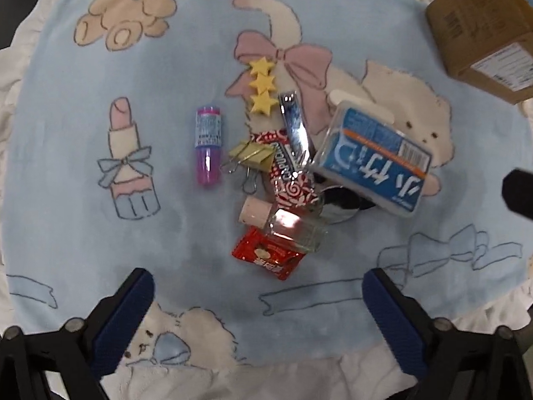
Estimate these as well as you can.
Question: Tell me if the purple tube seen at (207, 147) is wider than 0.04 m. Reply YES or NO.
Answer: NO

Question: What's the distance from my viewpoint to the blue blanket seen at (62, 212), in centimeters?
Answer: 15.3 cm from the camera.

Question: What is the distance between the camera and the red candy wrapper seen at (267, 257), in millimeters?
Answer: Roughly 157 mm.

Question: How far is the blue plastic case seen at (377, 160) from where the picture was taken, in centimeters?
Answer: Roughly 14.5 cm from the viewpoint.

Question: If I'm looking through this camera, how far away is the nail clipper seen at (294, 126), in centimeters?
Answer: I'd say 17.4 cm.

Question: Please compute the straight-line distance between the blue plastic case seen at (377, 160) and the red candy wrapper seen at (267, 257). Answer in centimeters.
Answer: Approximately 9.0 cm.

